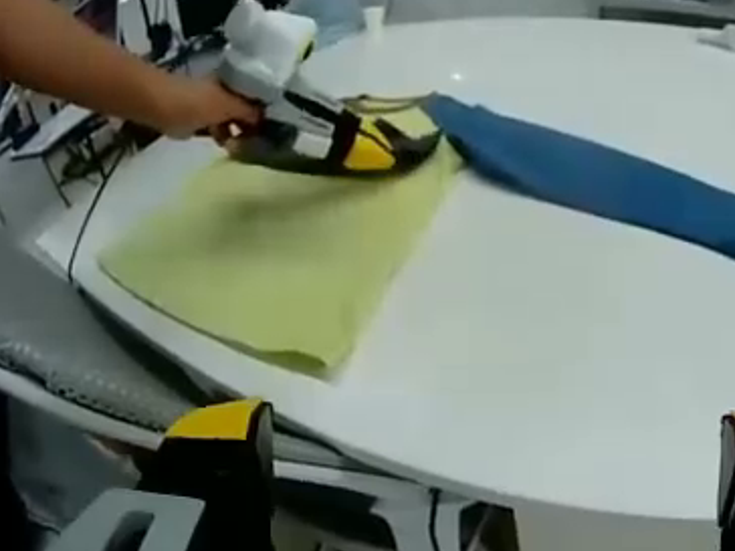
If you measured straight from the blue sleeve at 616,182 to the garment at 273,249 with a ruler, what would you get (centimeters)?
30.2 cm
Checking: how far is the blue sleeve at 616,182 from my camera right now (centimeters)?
31.4 cm
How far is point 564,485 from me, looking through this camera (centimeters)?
16.4 cm
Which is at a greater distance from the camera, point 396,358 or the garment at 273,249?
The garment at 273,249
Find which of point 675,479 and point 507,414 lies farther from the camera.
Point 507,414
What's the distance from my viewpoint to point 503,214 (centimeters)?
32.6 cm
